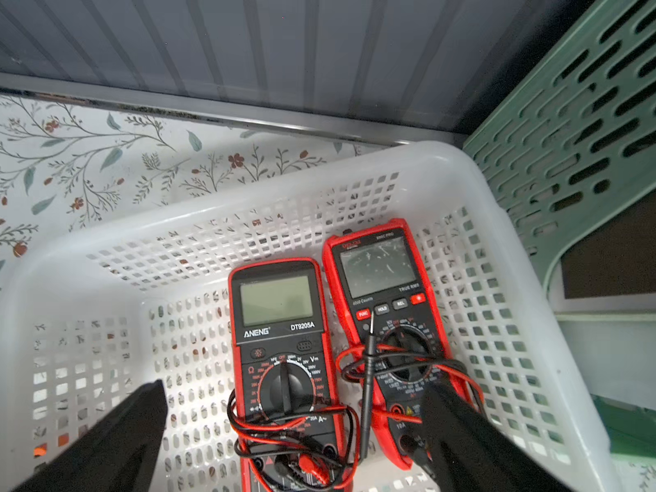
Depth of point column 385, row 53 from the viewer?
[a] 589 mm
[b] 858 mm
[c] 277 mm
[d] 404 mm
[c]

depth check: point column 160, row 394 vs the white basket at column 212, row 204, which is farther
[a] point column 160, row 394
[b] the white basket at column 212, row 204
[b]

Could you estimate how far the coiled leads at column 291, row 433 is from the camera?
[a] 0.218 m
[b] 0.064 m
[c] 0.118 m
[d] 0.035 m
[a]

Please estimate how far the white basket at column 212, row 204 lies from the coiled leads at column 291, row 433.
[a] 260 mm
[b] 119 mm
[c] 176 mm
[c]

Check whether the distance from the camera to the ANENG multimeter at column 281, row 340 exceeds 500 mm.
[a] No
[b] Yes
[a]

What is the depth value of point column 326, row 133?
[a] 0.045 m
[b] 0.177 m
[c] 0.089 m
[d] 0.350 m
[d]

